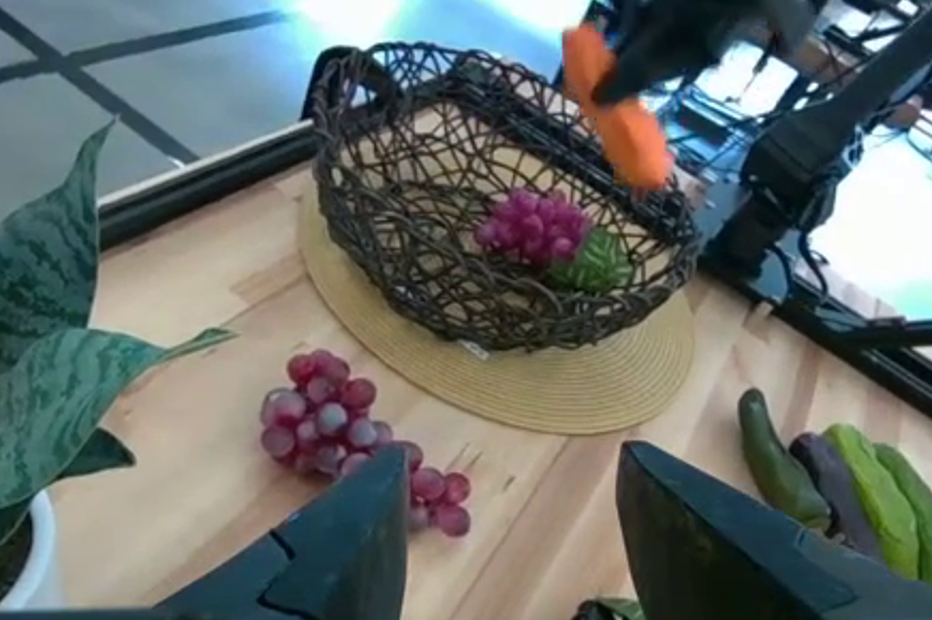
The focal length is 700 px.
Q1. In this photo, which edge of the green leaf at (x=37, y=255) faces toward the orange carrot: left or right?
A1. right

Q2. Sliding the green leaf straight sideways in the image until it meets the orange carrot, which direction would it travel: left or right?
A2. right

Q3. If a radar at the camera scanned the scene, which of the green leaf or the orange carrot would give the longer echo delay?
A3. the orange carrot

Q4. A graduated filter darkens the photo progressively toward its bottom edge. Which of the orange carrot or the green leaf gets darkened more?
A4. the green leaf

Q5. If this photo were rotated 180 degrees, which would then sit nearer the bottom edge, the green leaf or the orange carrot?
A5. the orange carrot

